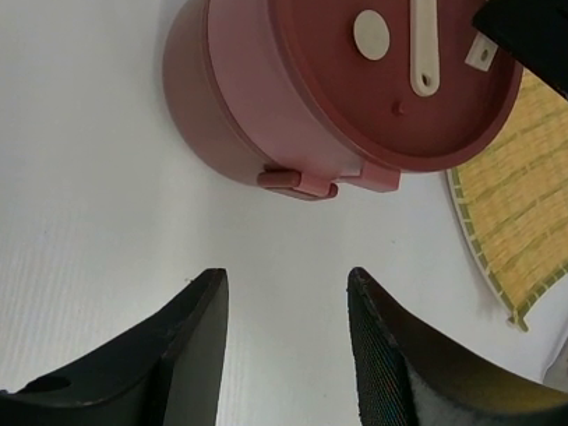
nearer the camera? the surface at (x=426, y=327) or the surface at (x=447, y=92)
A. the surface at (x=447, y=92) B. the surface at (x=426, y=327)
B.
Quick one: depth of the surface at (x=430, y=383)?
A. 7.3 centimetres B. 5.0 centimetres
A.
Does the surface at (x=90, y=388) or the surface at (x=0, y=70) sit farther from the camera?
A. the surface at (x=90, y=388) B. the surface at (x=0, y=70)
B.
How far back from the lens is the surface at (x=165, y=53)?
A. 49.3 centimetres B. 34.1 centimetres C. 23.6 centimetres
B.
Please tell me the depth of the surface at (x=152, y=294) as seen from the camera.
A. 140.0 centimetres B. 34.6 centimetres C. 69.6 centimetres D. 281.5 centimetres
B.
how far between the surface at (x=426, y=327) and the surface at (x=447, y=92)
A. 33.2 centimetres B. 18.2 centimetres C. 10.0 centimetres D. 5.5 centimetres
B.
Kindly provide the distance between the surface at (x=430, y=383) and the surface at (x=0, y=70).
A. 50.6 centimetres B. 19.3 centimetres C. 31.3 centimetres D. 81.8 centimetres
C.
